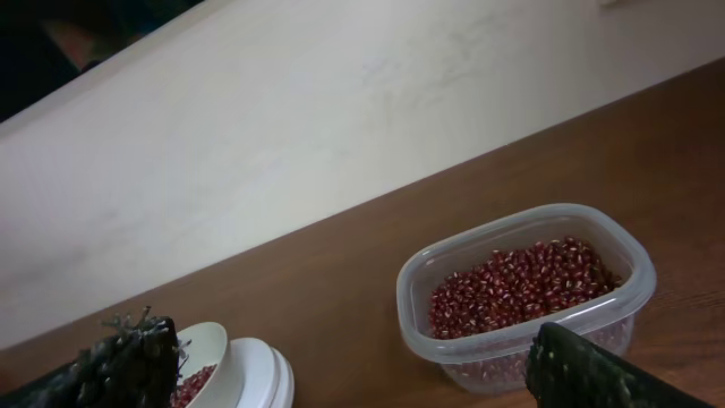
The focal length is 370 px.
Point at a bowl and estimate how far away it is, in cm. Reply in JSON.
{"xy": [482, 358], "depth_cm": 21.7}
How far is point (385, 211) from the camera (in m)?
0.58
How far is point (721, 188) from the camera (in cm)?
33.0
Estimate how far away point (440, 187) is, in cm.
57.1
